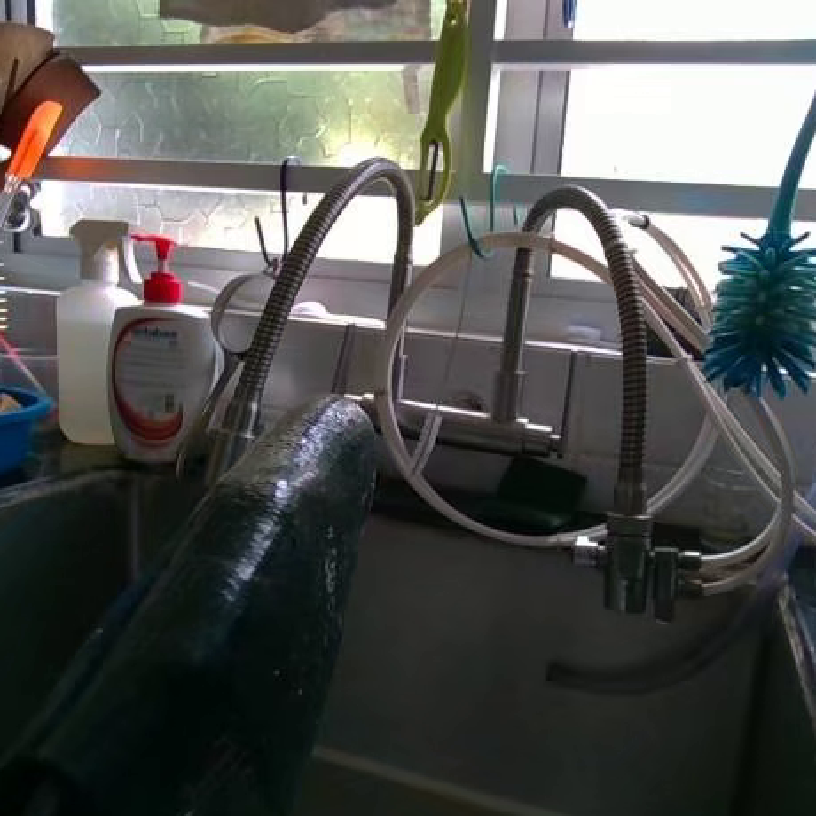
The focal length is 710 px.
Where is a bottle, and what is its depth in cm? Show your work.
Pixel: (164, 345)
Edges: (164, 238), (164, 462)
Apparent size = 462 - 238 = 224 px
Real size ≈ 19.2 cm
Depth = focal length * real size / apparent size = 710 * 19.2 / 224 = 60.9 cm
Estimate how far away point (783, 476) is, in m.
0.40
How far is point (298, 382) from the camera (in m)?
0.63
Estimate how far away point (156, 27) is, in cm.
71.5
